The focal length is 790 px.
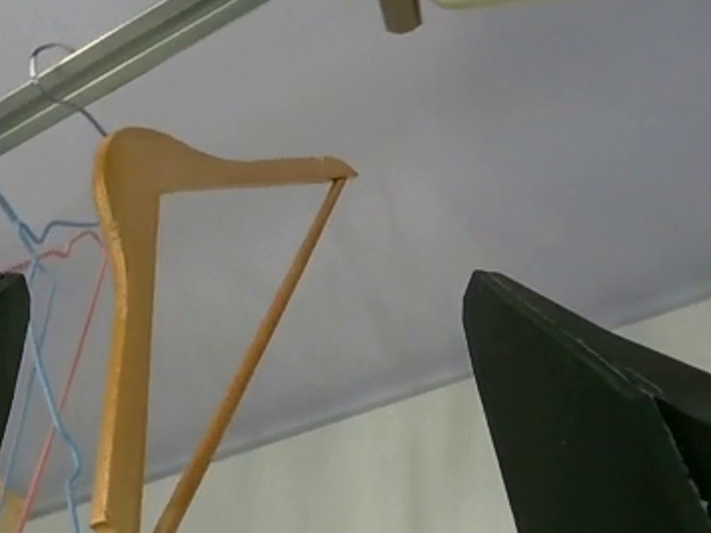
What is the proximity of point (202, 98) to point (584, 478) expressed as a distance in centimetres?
70.9

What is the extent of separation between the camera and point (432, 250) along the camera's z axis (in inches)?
32.91

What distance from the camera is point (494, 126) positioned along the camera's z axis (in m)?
0.766

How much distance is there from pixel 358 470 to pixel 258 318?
195 millimetres

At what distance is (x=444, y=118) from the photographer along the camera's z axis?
764 millimetres

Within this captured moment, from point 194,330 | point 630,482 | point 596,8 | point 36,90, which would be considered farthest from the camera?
point 194,330

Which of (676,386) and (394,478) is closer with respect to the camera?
(676,386)

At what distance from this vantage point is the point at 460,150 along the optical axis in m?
0.780

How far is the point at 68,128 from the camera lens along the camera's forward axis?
2.574ft

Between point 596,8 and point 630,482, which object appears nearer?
point 630,482

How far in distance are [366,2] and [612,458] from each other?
2.189ft

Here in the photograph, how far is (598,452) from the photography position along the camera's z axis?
102 mm

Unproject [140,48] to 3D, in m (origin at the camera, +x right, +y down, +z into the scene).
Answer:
(-0.120, -0.122, 0.420)

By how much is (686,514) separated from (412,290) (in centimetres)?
78.0

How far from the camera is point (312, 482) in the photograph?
853 mm

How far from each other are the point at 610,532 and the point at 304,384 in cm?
84.4

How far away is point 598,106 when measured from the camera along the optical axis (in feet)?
2.471

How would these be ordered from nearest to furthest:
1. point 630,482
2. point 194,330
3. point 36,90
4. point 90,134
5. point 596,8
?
point 630,482
point 36,90
point 596,8
point 90,134
point 194,330

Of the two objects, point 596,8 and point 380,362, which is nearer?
point 596,8

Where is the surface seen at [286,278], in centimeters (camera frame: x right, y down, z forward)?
(-7.5, 1.2, 83.6)

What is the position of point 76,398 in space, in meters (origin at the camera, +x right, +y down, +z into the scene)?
(-0.349, 0.166, 0.962)

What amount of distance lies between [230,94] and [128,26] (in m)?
0.350

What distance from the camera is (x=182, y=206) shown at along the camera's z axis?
0.824 m
